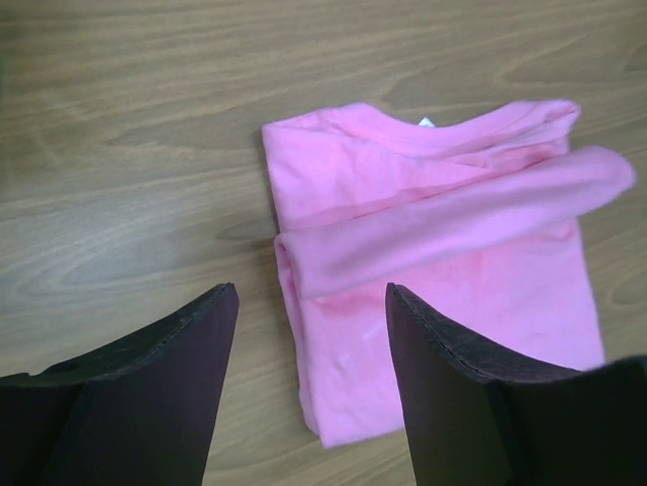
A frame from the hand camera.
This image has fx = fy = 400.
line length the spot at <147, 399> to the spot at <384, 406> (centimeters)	21
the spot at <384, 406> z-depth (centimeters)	26
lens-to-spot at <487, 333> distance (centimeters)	29
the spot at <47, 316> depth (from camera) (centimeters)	24
